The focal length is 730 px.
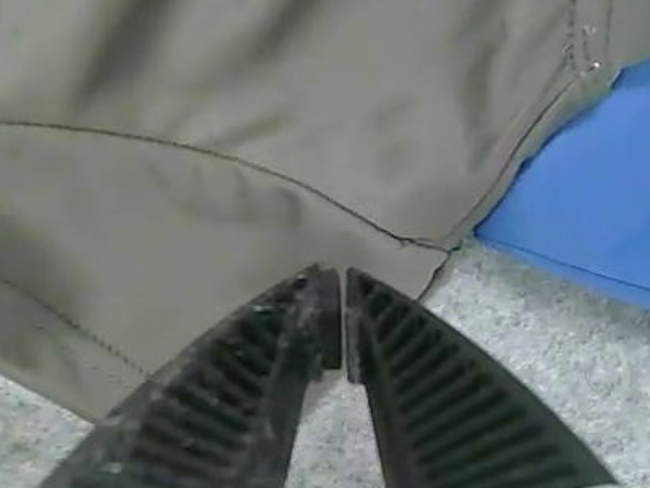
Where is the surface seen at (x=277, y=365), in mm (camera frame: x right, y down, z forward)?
(-7, 17, 108)

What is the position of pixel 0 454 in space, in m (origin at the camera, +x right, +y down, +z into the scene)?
(-0.090, 0.058, 0.219)

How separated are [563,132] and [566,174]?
0.035 feet

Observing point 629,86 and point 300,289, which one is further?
point 629,86

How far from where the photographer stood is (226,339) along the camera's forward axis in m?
0.113

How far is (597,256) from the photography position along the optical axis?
0.185 m

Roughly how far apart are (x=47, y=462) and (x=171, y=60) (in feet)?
0.407

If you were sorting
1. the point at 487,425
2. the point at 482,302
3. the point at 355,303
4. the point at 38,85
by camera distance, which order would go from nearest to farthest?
the point at 487,425, the point at 355,303, the point at 38,85, the point at 482,302

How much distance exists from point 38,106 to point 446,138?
95mm

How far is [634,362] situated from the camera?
0.238 m

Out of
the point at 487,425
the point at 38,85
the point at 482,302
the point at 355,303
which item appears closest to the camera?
the point at 487,425

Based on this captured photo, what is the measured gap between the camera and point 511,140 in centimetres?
17.6

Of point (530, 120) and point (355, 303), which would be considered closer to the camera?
point (355, 303)

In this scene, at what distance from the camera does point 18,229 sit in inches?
7.24

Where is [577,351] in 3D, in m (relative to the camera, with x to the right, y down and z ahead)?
(0.081, 0.034, 0.234)

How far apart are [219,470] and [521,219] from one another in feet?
0.378

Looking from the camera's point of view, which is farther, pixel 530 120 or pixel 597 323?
pixel 597 323

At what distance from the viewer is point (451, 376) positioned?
10.3cm

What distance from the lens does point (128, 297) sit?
0.188 m

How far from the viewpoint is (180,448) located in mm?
93

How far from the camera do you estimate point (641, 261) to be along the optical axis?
0.188 m

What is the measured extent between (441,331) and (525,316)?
4.85 inches
